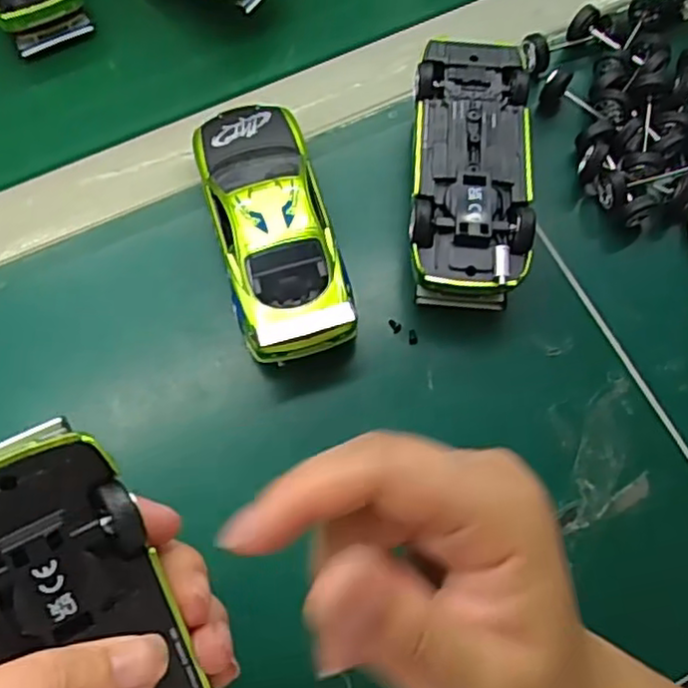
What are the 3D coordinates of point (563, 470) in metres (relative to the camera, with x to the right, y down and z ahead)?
(0.097, 0.056, 0.304)

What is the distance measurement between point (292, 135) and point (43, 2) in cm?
15.6

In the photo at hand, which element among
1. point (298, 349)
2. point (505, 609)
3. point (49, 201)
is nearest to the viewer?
point (505, 609)

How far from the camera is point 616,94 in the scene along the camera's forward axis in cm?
34.3

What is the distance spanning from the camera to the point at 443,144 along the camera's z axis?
0.313 metres

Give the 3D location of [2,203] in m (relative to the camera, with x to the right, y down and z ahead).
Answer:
(-0.170, -0.070, 0.343)

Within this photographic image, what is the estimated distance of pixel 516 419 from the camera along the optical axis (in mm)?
314

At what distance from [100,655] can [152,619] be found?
0.059ft

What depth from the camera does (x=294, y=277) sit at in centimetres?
30.6

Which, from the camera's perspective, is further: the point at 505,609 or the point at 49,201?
the point at 49,201

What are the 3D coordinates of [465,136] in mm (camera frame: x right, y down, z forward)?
(55, -95, 314)

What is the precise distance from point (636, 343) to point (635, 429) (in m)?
0.042

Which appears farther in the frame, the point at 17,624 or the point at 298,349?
the point at 298,349

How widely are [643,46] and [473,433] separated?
0.723 ft

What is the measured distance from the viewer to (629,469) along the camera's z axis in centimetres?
30.3

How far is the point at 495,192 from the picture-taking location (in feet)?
0.994

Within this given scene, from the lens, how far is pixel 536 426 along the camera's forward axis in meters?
0.312

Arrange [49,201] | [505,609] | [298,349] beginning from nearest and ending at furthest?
[505,609]
[298,349]
[49,201]

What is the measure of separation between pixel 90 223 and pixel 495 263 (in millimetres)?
198

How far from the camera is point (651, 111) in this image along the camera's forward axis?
34.6 cm

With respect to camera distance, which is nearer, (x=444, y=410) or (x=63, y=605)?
(x=63, y=605)

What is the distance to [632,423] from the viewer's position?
1.016ft

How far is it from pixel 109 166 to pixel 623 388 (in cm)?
27.3
